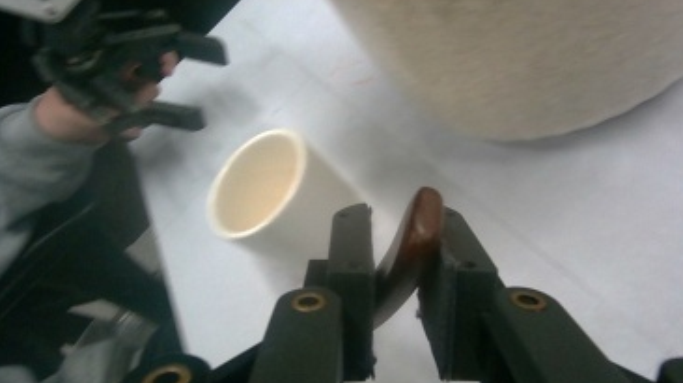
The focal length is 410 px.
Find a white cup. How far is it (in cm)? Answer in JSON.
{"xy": [249, 206], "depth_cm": 22.7}
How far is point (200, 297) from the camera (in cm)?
29.3
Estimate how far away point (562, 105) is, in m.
0.164
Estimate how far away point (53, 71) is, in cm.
31.7
